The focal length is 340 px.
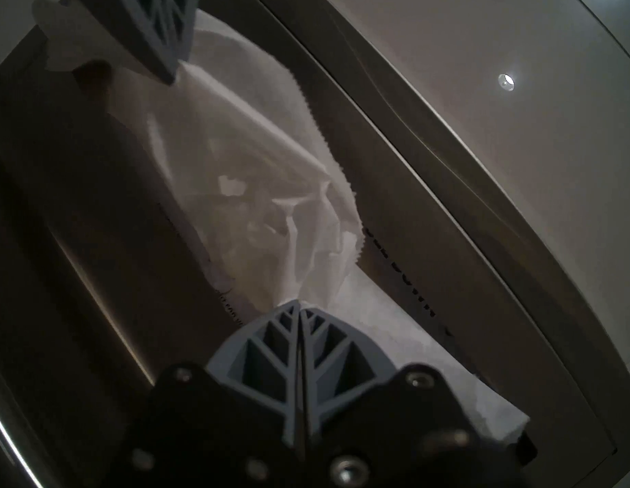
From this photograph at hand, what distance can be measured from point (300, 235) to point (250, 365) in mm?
55

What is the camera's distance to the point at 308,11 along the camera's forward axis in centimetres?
15.5

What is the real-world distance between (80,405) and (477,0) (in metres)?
0.312

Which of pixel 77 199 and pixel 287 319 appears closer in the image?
pixel 287 319

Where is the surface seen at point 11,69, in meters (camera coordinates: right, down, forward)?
(-0.205, -0.116, 0.174)

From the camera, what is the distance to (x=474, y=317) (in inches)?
5.82

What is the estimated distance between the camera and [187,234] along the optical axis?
0.162 meters

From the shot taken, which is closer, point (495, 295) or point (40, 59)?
point (495, 295)

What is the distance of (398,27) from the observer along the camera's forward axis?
6.19 inches

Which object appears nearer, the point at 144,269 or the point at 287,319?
the point at 287,319

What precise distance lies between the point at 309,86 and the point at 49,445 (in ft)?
0.683

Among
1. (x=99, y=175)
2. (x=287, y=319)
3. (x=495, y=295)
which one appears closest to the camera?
(x=287, y=319)

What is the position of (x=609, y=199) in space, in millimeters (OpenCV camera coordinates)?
(148, -20, 148)

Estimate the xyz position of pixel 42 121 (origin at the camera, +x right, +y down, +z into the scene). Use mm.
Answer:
(-165, -72, 171)

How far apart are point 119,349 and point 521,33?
10.68 inches

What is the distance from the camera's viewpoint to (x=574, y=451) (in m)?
0.141

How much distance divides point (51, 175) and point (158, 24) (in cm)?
14.5

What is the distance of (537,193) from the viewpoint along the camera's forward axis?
0.497 ft

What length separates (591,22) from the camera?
0.147m

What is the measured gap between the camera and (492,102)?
0.153 m

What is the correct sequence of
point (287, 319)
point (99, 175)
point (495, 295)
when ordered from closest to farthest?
point (287, 319), point (495, 295), point (99, 175)

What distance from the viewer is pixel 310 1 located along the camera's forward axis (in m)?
0.155

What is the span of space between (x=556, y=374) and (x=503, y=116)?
12.5 centimetres
